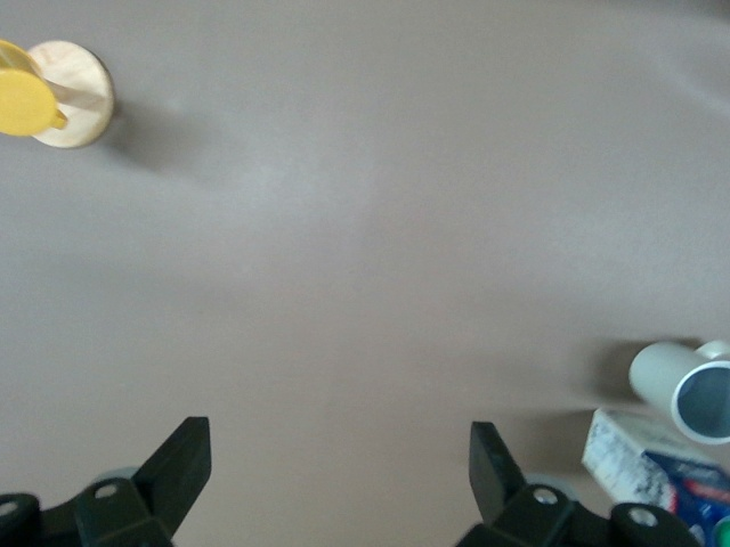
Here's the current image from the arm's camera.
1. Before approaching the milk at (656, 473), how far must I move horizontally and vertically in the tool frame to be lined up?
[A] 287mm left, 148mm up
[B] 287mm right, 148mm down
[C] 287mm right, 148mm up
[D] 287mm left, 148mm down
[B]
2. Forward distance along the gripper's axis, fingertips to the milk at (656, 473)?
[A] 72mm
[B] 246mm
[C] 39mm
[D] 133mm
[B]
